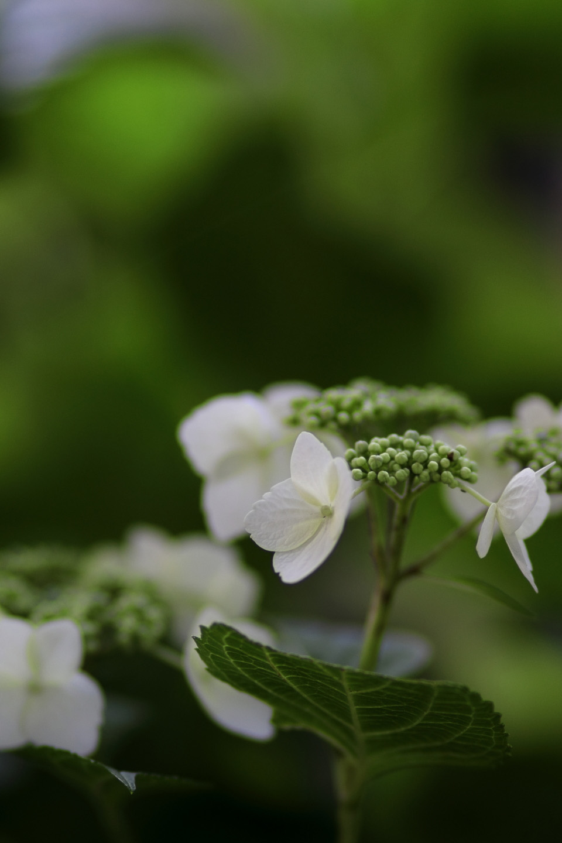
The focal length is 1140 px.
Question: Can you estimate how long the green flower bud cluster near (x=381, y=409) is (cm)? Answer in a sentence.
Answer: End to end, the green flower bud cluster near (x=381, y=409) spans about 5 cm.

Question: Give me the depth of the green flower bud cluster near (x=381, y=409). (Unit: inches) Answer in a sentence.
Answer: The range from the camera to the green flower bud cluster near (x=381, y=409) is 11 in.

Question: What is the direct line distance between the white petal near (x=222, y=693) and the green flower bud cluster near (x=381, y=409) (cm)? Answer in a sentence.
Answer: The green flower bud cluster near (x=381, y=409) lies at a distance from the white petal near (x=222, y=693) of about 9 cm.

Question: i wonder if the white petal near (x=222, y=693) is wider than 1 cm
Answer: Yep.

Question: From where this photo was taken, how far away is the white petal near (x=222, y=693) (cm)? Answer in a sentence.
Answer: The camera sees the white petal near (x=222, y=693) at a depth of 30 cm.

